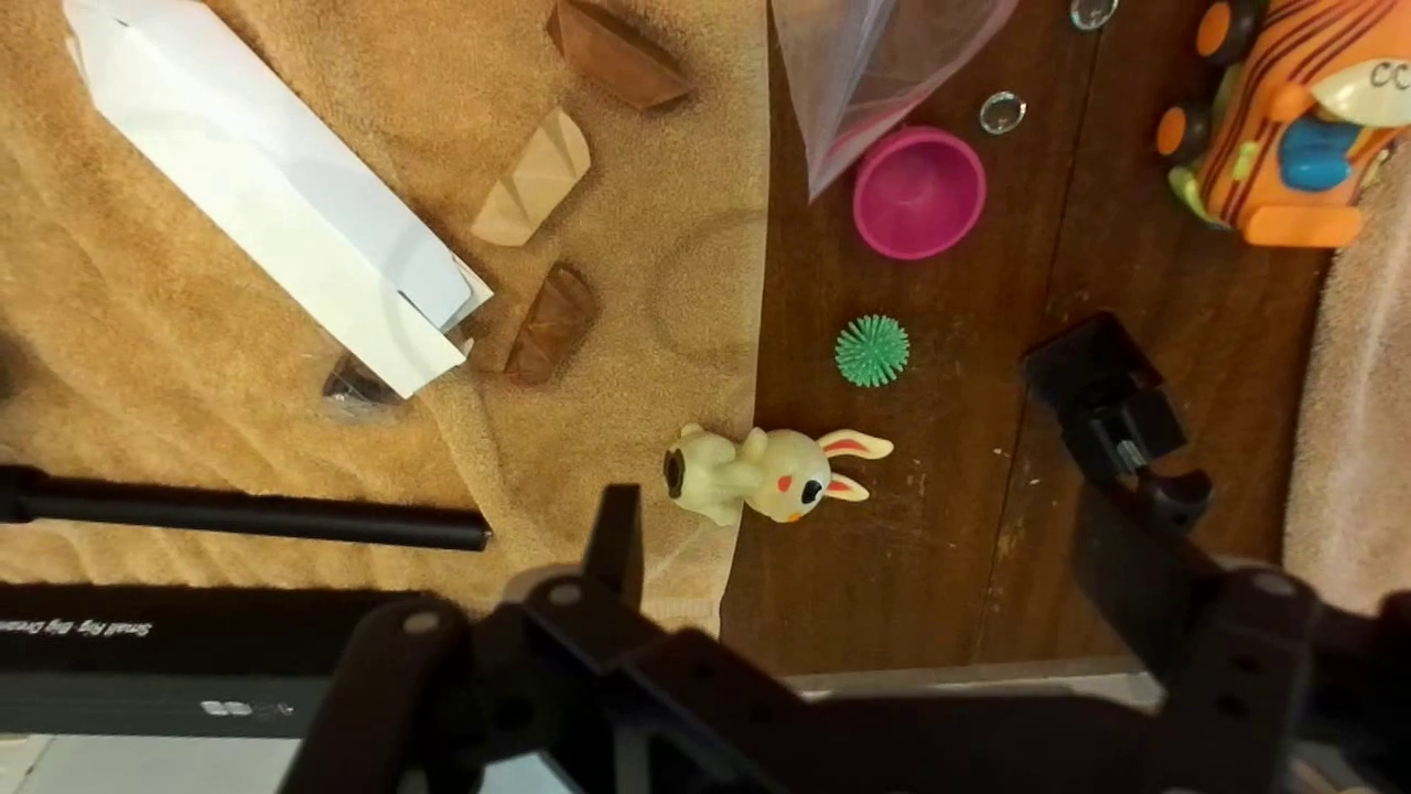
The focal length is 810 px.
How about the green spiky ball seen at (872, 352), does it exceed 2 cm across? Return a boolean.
true
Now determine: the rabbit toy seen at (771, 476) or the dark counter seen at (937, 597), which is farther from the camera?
dark counter
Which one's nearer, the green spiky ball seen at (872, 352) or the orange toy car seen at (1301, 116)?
orange toy car
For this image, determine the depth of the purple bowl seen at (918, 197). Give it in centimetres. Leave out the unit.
39.5
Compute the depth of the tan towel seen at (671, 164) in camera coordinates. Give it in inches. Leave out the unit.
15.0
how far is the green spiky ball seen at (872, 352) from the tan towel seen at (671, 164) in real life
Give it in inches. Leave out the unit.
5.5
